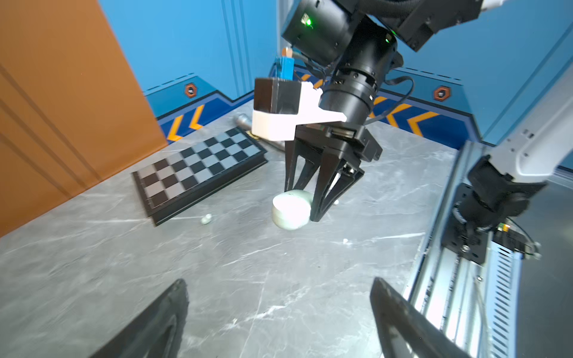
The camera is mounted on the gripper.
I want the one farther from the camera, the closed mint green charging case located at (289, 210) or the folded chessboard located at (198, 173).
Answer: The folded chessboard is the farther one.
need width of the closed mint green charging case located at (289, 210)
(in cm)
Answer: Something like 4.3 cm.
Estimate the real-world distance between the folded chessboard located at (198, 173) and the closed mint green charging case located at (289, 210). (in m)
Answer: 0.363 m or so.
